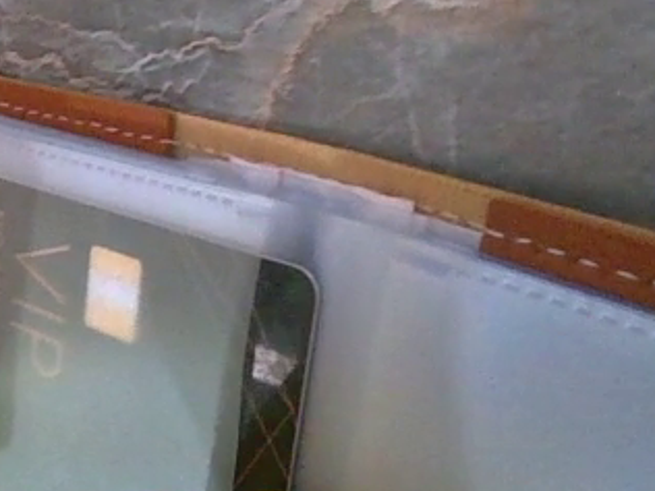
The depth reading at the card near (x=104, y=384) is 4.3 inches.
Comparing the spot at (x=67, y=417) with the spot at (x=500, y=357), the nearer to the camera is the spot at (x=500, y=357).
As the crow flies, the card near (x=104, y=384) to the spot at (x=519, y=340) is 2.3 inches.
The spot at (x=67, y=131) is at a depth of 4.4 inches.
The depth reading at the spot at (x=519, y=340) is 3.2 inches.
